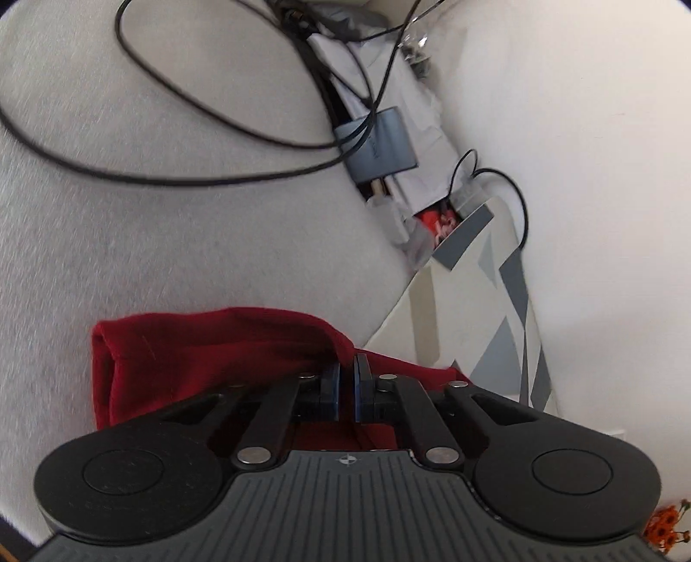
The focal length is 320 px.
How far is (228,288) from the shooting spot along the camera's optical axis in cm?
12.4

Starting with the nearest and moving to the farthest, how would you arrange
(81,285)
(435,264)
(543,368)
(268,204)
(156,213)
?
(81,285), (156,213), (268,204), (435,264), (543,368)

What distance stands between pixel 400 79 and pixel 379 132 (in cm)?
10.0

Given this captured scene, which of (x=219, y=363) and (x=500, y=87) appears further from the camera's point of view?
(x=500, y=87)

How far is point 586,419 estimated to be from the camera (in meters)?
0.489

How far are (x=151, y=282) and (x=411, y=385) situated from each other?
0.096 metres

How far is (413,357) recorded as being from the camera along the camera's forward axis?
0.231m

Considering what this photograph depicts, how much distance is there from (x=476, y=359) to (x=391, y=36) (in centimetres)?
38.4

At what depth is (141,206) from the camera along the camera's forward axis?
101 millimetres

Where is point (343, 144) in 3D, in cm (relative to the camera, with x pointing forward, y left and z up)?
(21.7, 0.2, 10.1)

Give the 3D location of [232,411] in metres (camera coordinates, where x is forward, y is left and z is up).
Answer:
(0.078, 0.031, -0.034)

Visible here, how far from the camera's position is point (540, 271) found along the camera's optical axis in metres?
0.422

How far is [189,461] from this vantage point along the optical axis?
5.4 cm

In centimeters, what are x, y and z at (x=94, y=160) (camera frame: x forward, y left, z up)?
(8.8, 9.6, 4.7)

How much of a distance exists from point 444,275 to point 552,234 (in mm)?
227

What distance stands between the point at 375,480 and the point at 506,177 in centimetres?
42.7

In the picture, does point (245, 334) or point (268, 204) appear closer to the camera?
point (245, 334)

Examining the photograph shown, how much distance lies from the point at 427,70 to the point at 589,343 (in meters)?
0.489

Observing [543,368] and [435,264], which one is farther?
[543,368]

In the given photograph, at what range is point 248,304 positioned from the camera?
13.1cm

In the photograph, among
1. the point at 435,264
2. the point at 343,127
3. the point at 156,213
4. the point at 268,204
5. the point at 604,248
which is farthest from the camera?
the point at 604,248

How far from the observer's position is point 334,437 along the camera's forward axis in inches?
5.25

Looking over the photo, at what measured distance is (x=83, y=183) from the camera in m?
0.085
